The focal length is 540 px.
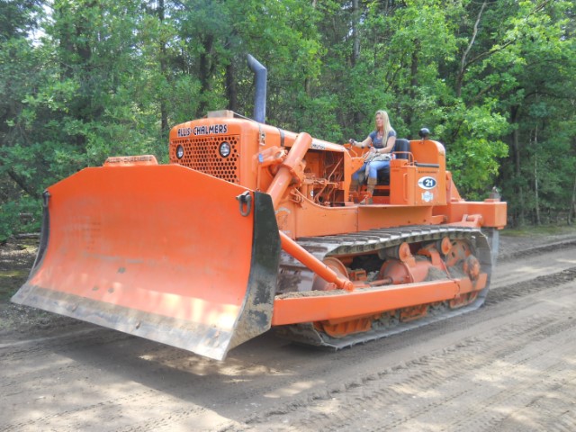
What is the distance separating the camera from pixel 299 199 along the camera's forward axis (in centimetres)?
565

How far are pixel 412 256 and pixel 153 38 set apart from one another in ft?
18.0

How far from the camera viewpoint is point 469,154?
13844 mm

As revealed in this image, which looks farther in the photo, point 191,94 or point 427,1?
point 427,1

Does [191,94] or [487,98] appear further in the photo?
[487,98]

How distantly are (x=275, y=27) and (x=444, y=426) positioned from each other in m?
9.07

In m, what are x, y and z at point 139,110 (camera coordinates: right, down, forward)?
(-2.44, -1.74, 8.86)

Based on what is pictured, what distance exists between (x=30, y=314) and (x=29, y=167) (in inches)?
86.7

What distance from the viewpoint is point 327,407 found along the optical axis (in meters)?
3.98

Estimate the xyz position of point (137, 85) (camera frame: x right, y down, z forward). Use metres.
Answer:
(-2.28, -1.98, 8.14)

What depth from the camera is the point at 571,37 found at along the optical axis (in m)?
18.5

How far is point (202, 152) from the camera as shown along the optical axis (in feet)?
18.3

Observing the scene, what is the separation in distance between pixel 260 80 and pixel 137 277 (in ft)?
8.49

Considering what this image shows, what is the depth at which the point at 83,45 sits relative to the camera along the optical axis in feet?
24.7

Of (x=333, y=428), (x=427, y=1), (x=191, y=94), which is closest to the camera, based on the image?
(x=333, y=428)

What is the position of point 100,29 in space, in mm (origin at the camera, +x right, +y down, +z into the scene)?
(-2631, -2618, 7551)

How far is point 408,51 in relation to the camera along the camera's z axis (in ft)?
47.3

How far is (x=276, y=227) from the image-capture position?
14.2 feet

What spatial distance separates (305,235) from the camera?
5.80m

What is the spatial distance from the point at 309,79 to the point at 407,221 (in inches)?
289

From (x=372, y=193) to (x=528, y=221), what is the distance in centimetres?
1616

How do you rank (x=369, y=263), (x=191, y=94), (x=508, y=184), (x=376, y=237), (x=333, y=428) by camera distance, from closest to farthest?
1. (x=333, y=428)
2. (x=376, y=237)
3. (x=369, y=263)
4. (x=191, y=94)
5. (x=508, y=184)

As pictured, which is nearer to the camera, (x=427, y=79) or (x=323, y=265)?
(x=323, y=265)
